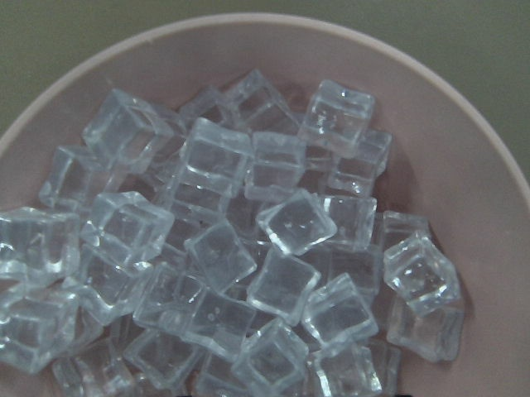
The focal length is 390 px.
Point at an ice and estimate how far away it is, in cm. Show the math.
Location: (39, 240)
Edge pixels: (39, 210), (39, 285)
Apparent size = 285 - 210 = 75 px
Physical size ~ 2.8 cm
Distance from the camera = focal length * physical size / apparent size = 390 * 2.8 / 75 = 14.6 cm
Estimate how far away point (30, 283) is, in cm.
14.0
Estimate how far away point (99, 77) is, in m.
0.128
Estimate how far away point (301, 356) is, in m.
0.160
